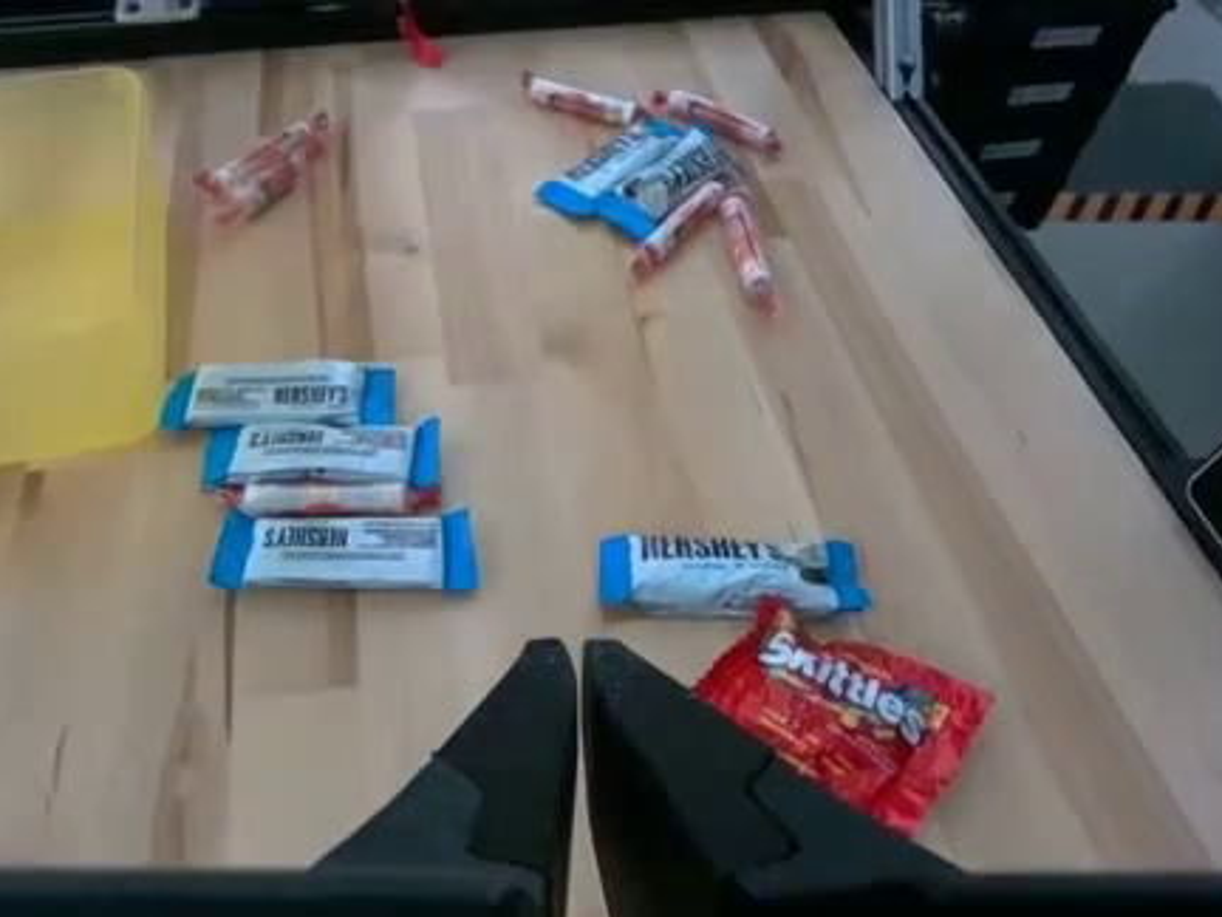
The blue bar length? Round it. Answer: About 4 inches
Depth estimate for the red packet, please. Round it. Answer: About 12 inches
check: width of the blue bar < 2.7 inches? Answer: Yes
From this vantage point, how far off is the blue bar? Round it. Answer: About 13 inches
